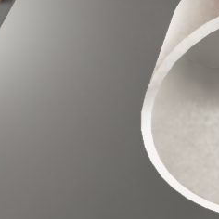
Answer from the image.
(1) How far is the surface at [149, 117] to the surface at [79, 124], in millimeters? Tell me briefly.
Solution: distance from the surface at [149, 117] to the surface at [79, 124] is roughly 138 millimeters
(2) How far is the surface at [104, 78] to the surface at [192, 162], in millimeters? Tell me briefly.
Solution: distance from the surface at [104, 78] to the surface at [192, 162] is roughly 102 millimeters
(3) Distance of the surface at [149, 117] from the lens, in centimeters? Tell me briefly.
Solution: In this image, the depth of the surface at [149, 117] is roughly 10.4 centimeters.
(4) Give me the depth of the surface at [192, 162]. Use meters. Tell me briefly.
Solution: Looking through the camera, the surface at [192, 162] is about 0.130 meters away.
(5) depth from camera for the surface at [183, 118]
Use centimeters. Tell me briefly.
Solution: The range from the camera to the surface at [183, 118] is 14.7 centimeters.
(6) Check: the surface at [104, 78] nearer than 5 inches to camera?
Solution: no
